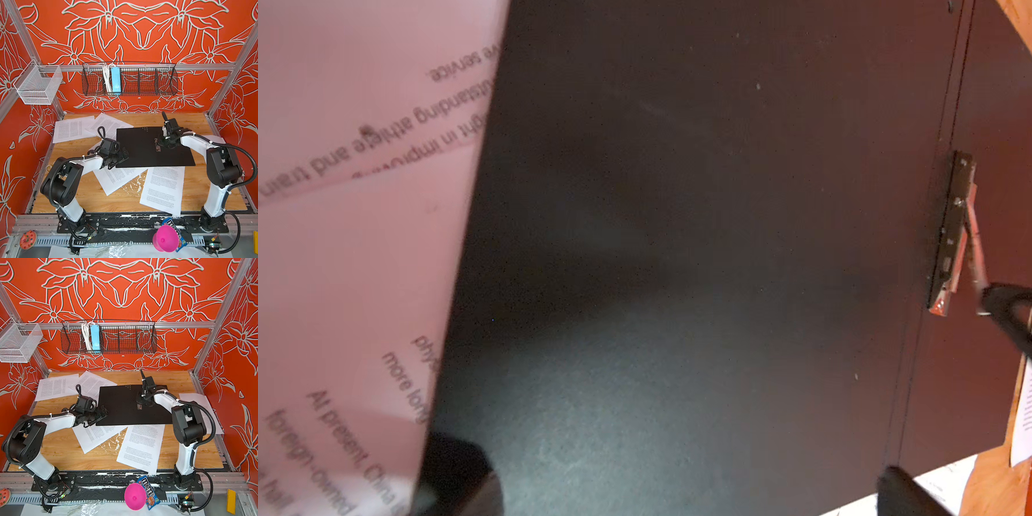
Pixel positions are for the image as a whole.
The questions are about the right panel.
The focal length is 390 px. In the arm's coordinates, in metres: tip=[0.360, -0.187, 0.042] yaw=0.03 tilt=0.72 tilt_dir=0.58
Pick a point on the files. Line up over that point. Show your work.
Files: at (274, 234)
Going straight down, the gripper lands at: (621, 436)
Error right in the image: about -0.069 m
Error up in the image: about 0.058 m
Image right, in the arm's axes = (cos(yaw), sin(yaw)) = (cos(0.03), sin(0.03)) = (1.000, 0.030)
Image up, in the arm's axes = (-sin(yaw), cos(yaw)) = (-0.030, 1.000)
Move = error right * image right + error up * image up = -0.069 * (1.000, 0.030) + 0.058 * (-0.030, 1.000) = (-0.071, 0.056) m
Goal = tip + move = (0.360, -0.187) + (-0.071, 0.056) = (0.289, -0.131) m
Length of the move = sqrt((-0.071)^2 + 0.056^2) = 0.090 m
Lined up to begin with (within 0.02 m)? 0.090 >= 0.02, so no
